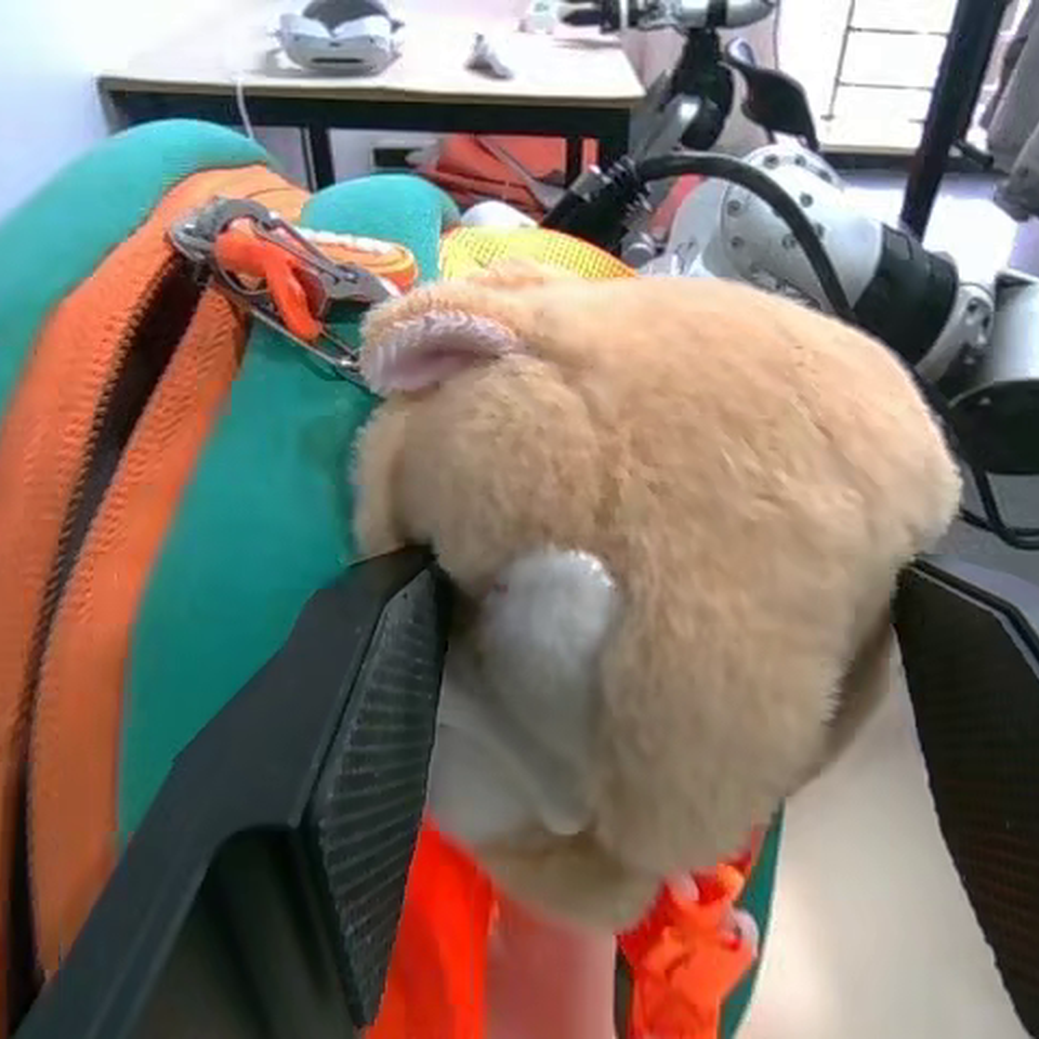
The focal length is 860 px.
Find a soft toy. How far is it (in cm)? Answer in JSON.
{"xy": [656, 563], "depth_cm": 8.7}
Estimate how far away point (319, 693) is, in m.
0.070
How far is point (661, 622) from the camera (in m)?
0.086
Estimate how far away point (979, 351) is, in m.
0.345
